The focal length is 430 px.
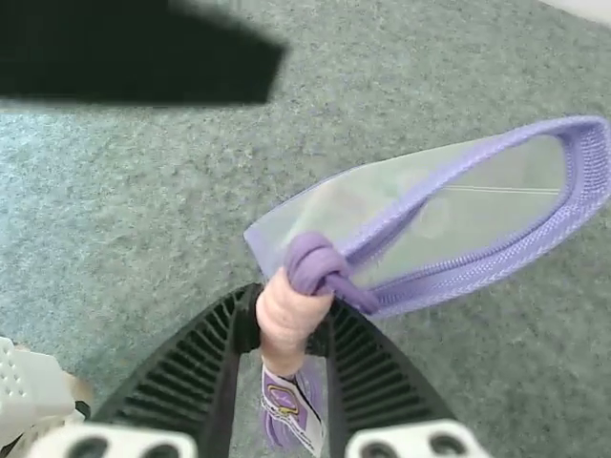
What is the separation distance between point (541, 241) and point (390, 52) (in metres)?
0.312

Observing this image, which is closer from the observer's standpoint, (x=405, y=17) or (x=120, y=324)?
(x=120, y=324)

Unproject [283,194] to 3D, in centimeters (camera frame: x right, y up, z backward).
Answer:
(-2.6, 2.9, -34.8)

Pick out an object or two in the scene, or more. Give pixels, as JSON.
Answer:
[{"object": "translucent purple-edged pouch", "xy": [458, 215]}]

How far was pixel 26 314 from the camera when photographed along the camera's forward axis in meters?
0.315

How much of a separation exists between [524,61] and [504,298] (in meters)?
0.226

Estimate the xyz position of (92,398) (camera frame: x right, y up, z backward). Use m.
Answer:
(-0.151, -0.114, -0.292)

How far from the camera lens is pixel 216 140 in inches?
14.57

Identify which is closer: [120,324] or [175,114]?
[120,324]

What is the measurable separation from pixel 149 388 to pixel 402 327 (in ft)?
0.788

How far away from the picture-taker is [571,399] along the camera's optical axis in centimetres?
28.3

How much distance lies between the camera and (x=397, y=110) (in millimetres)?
377

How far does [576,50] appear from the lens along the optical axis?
39.8 centimetres

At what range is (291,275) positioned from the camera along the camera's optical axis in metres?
0.108

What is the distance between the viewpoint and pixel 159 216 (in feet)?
1.128

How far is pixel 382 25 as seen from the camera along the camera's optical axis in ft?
1.367

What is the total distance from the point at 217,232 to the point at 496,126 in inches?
9.85

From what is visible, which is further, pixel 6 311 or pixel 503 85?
pixel 503 85
